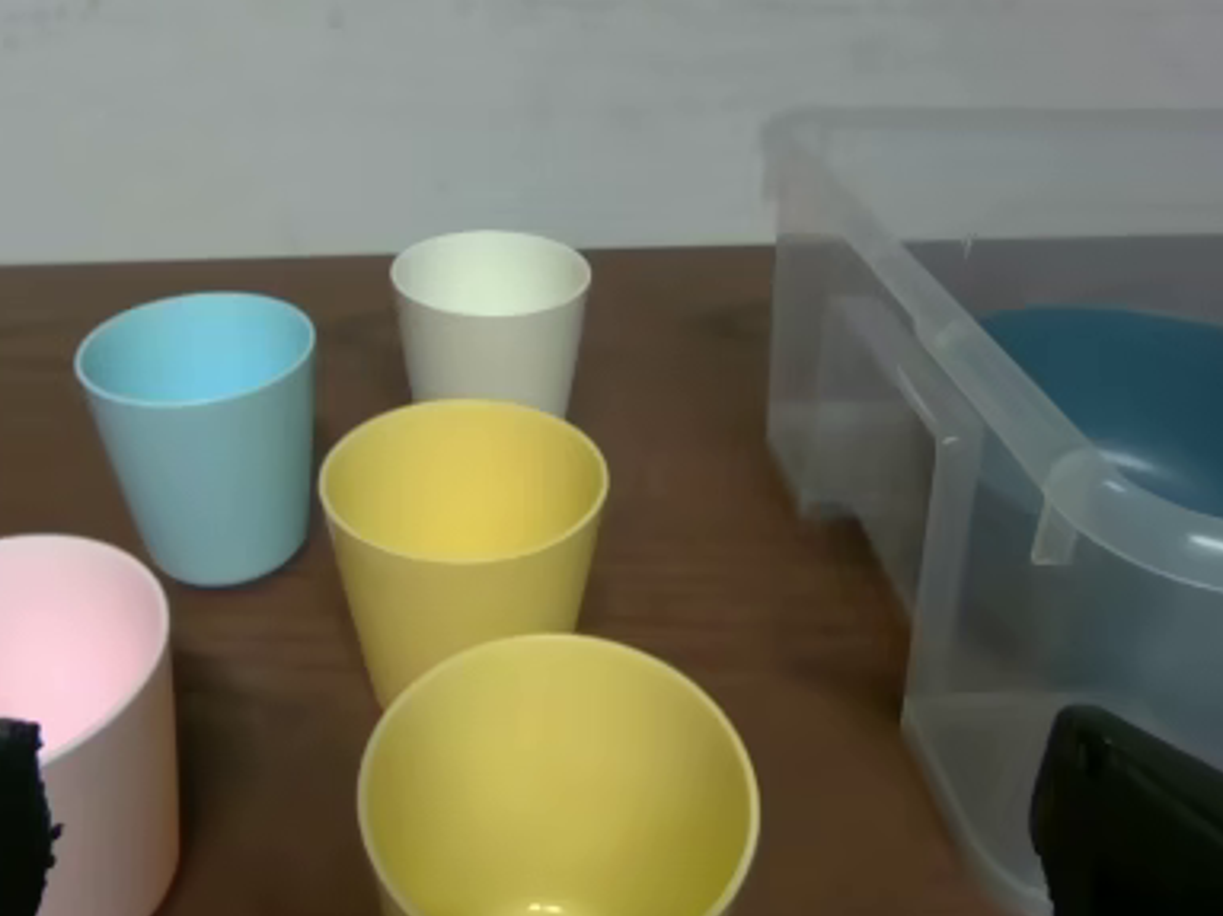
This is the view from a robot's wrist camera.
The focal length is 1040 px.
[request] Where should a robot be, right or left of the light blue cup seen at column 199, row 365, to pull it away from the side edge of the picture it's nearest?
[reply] Right.
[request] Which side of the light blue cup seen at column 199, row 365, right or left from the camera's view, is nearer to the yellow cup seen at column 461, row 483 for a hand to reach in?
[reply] Right.
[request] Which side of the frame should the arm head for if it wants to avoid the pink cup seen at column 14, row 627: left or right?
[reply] Right.
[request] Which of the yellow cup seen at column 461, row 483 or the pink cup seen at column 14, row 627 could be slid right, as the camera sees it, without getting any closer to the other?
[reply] The yellow cup.
